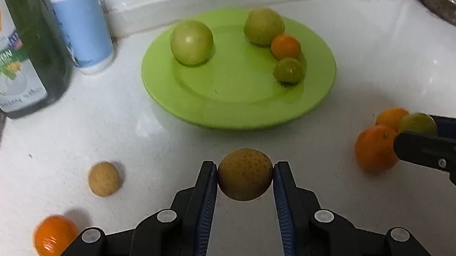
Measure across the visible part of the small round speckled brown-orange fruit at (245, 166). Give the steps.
Actual span ≈ 2.5 cm
Endpoints: (245, 148), (245, 200)
Span in the image = 200 - 148 = 52 px
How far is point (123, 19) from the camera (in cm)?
33.6
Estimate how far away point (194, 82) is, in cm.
27.1
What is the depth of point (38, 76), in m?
0.22
